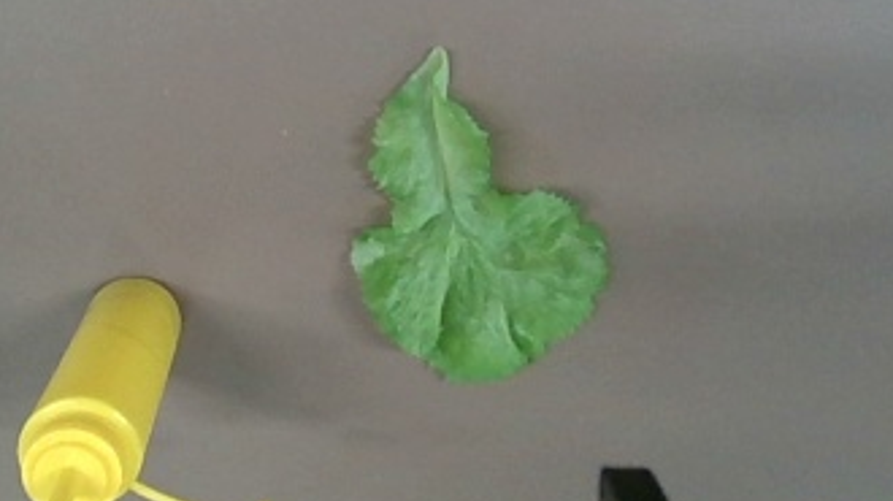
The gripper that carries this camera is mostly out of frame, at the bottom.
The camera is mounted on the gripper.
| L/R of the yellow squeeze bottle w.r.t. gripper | Left |
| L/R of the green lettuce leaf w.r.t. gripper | Right |
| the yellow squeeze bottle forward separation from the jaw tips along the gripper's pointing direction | 21 cm |
